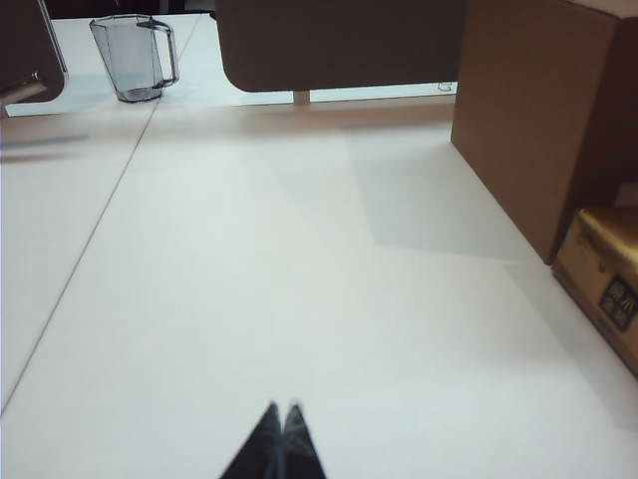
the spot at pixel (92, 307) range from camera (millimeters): 311
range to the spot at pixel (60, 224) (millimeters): 397
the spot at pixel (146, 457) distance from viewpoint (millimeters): 225
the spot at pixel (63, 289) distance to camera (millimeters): 327
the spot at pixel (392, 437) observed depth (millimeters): 232
